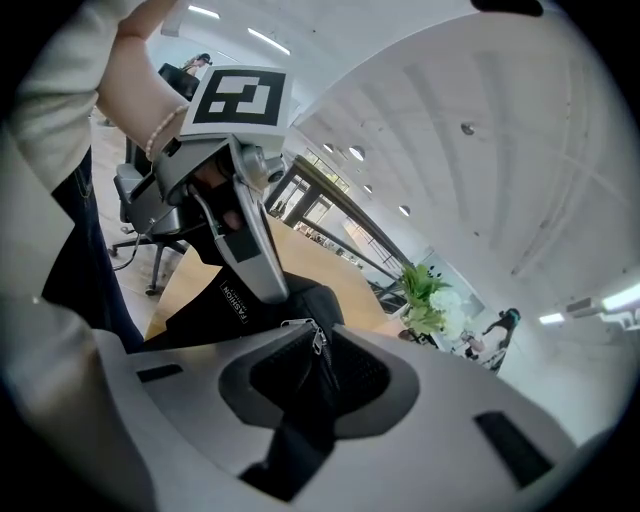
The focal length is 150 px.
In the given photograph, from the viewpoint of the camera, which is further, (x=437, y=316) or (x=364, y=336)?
(x=437, y=316)

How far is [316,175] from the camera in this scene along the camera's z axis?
2.089ft

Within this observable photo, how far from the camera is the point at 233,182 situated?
82 mm

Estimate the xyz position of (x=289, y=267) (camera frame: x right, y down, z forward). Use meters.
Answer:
(-0.093, 0.042, 0.432)

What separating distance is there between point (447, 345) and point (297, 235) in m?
2.11

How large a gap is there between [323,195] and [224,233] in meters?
0.69

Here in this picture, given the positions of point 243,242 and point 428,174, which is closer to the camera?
point 243,242

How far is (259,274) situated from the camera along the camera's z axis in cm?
10.7

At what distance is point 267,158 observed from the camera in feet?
0.38

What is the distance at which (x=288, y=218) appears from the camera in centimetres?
76.0

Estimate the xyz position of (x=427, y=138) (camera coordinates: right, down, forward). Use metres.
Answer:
(2.480, -2.684, 2.592)

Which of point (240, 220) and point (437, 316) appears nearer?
point (240, 220)

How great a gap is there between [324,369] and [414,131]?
4.53m

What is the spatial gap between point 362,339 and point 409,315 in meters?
0.36

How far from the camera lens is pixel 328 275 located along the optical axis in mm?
564

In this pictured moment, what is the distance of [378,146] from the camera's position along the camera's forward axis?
13.459ft

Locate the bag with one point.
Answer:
(215, 305)

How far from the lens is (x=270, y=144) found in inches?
3.43
